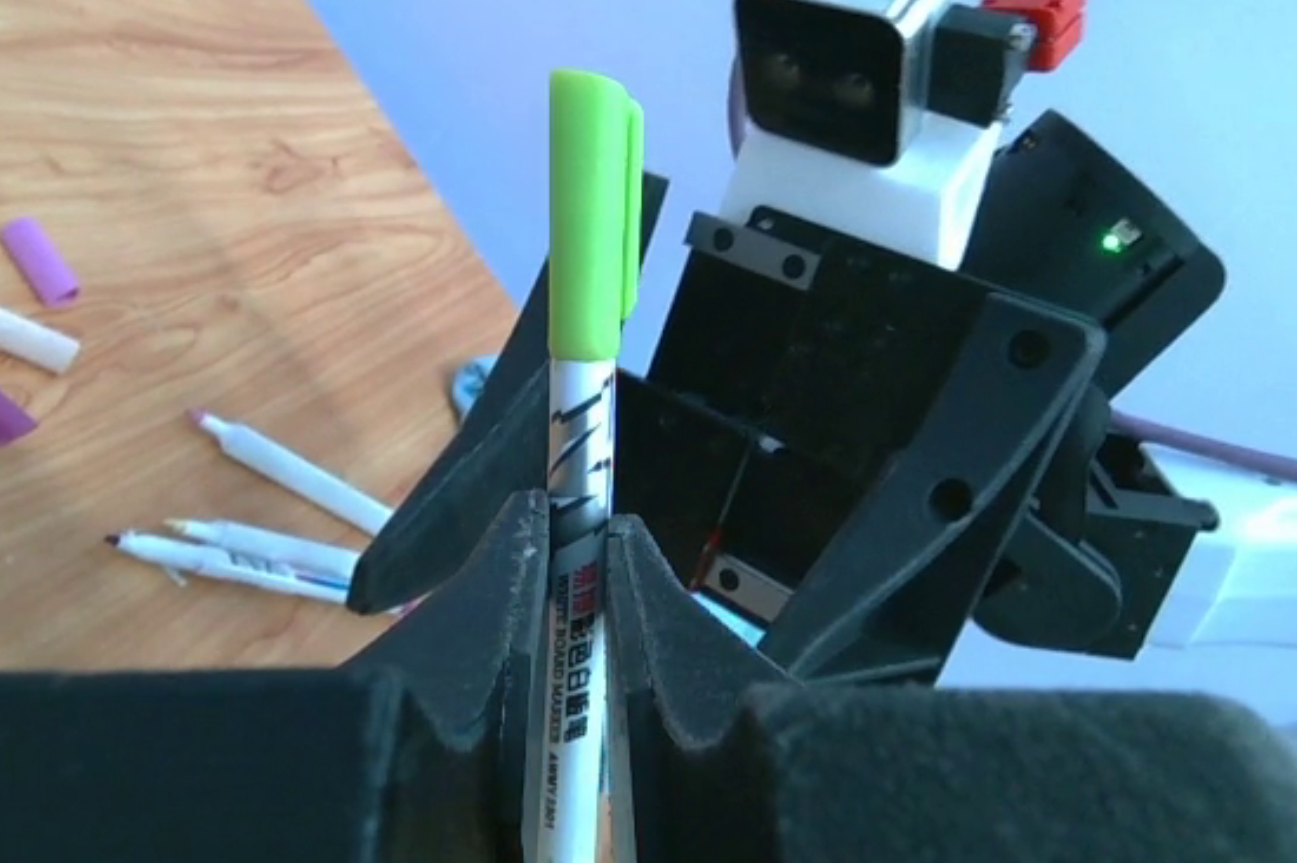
Actual length of the green cap at <593, 112>, please. (in cm) Answer: 4
nearer the camera? the green cap at <593, 112> or the white marker at <241, 442> Answer: green cap
